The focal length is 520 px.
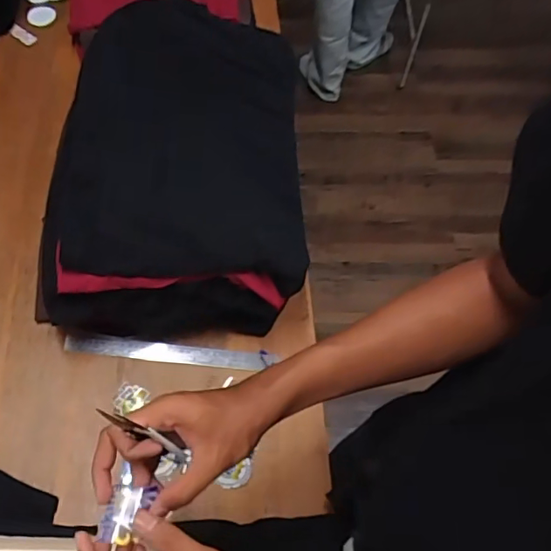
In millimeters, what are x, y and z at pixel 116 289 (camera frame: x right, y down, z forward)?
(-211, 20, 668)

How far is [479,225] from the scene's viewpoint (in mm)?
2015

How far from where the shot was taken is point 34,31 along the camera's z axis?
41.60 inches

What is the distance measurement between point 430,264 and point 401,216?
0.686 ft

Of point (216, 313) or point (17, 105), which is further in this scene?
point (17, 105)

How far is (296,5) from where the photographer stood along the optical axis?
2.327 m

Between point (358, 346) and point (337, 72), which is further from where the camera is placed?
point (337, 72)

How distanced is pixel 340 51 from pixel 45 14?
120.1cm

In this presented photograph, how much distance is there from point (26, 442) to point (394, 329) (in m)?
0.526

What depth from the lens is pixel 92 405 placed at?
719 millimetres

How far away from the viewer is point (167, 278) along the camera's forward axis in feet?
2.227

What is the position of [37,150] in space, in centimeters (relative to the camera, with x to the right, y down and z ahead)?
(-42.1, -21.7, 90.2)

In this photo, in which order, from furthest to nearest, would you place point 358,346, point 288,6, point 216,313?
point 288,6 → point 216,313 → point 358,346

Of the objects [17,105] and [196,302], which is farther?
[17,105]

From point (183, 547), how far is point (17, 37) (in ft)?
3.503

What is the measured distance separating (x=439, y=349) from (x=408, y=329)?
0.031 meters

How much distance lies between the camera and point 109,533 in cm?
35.9

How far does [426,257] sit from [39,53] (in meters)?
1.372

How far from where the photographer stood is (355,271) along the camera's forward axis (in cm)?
185.9

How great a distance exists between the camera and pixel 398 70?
2396 millimetres

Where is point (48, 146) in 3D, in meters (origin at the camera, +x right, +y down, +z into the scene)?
(-0.401, -0.224, 0.902)

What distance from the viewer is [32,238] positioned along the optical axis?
2.684 ft

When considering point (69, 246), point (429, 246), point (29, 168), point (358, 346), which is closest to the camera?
point (358, 346)
